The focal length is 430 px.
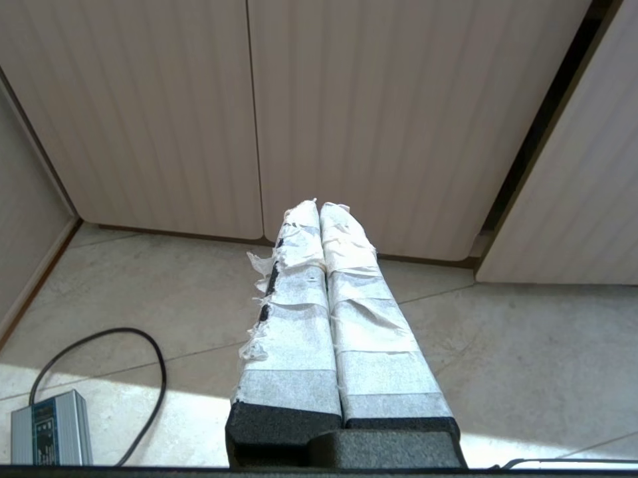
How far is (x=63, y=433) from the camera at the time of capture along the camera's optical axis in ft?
2.162

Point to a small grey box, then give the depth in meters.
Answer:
(52, 429), 0.662 meters

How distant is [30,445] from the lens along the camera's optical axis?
2.113ft

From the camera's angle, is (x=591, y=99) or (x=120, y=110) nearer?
(x=591, y=99)

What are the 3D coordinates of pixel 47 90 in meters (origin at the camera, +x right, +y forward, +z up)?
(-0.465, 0.708, 0.255)

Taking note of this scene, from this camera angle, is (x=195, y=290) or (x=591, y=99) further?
(x=195, y=290)

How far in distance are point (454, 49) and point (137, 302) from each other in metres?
0.742

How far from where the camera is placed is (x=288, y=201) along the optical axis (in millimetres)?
859

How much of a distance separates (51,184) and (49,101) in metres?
0.254

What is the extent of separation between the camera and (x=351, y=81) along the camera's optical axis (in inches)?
25.85

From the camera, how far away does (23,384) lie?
0.758 meters

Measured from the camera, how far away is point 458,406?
0.785 meters

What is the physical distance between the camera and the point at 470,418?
77.2 centimetres

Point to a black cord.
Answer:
(162, 365)

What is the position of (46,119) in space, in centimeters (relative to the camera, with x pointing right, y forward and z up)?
(-49.9, 75.6, 22.0)

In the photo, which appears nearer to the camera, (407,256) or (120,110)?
(120,110)

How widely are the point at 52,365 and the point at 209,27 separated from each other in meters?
0.666

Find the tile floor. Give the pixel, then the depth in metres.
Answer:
[522, 366], 0.842 metres

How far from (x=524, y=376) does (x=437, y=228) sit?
1.025 ft

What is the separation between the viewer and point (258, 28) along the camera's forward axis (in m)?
0.606
